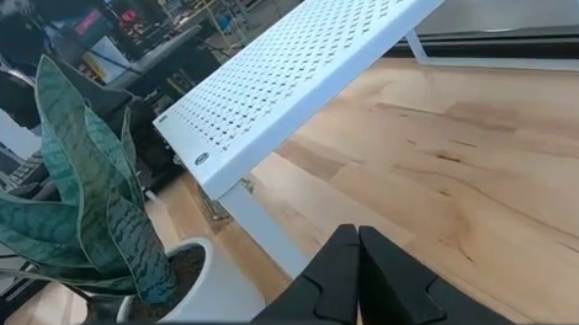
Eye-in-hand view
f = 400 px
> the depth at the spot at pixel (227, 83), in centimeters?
35.6 cm
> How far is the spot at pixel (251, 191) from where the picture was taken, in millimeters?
529 mm
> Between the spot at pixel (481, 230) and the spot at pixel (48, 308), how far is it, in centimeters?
64.8 cm
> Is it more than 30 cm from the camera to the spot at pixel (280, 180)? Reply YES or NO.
YES
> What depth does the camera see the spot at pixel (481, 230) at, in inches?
10.9 in
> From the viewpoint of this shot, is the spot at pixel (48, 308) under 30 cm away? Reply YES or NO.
NO
